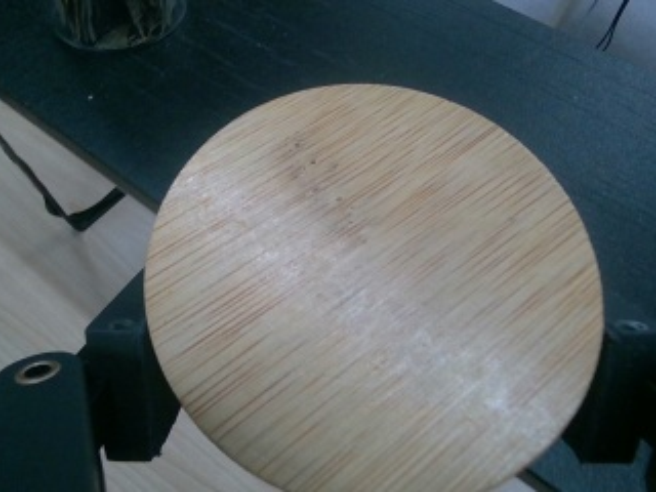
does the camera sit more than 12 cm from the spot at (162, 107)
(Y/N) Y
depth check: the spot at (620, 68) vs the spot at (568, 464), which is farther spot at (620, 68)
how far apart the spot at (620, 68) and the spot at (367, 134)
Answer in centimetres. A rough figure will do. 21
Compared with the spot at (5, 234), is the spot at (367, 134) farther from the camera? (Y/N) N
